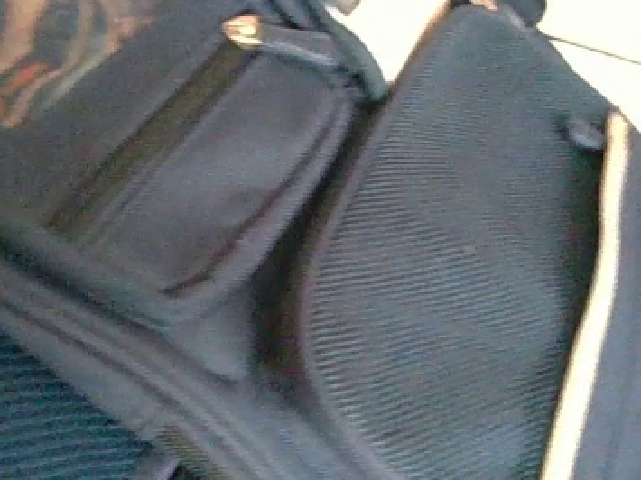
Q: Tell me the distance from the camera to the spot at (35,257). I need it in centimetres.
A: Maybe 16.4 centimeters.
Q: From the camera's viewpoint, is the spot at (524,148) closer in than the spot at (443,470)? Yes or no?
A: no
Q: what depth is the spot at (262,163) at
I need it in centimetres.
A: That's 21.4 centimeters.
